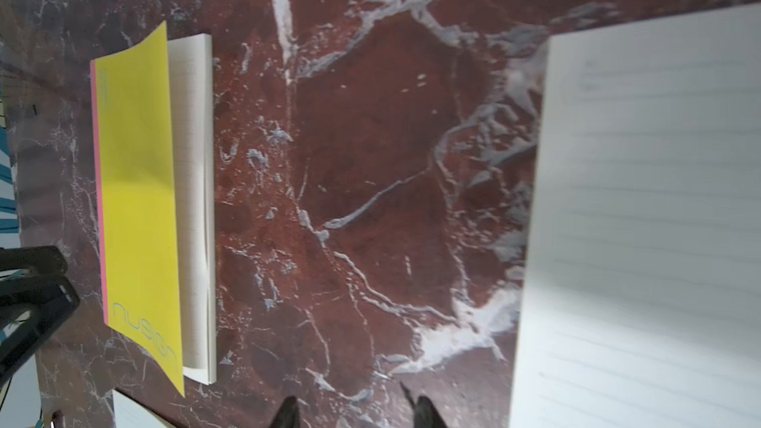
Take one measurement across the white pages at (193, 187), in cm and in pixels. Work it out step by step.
True size ≈ 21.8 cm
Endpoints: (189, 37), (199, 382)
Apparent size = √((199 − 189)² + (382 − 37)²) = 345 px
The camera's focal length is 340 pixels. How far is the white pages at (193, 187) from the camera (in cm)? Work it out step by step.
Depth = focal length × true size / apparent size = 340 × 21.8 / 345 = 21.5 cm
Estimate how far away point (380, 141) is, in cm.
15.0
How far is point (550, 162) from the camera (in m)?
0.116
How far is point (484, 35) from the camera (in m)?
0.124
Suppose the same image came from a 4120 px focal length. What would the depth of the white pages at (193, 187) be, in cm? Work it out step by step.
Depth = focal length × true size / apparent size = 4120 × 21.8 / 345 = 260.3 cm
